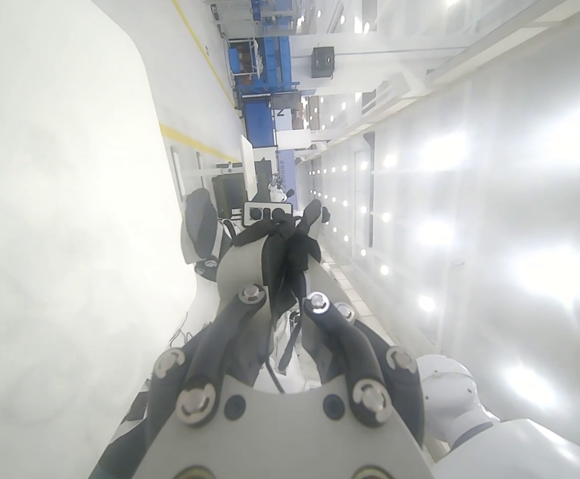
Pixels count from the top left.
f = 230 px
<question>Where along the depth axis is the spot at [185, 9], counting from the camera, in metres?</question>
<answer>2.788 metres</answer>
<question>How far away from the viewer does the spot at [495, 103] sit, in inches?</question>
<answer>141.7 inches</answer>
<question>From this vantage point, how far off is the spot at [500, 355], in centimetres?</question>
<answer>380.3 centimetres</answer>
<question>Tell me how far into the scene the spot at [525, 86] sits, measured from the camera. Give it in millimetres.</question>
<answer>3266 millimetres</answer>
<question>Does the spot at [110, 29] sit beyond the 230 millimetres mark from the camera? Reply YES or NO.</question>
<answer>YES</answer>
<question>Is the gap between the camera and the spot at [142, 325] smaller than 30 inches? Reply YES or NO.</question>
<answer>YES</answer>
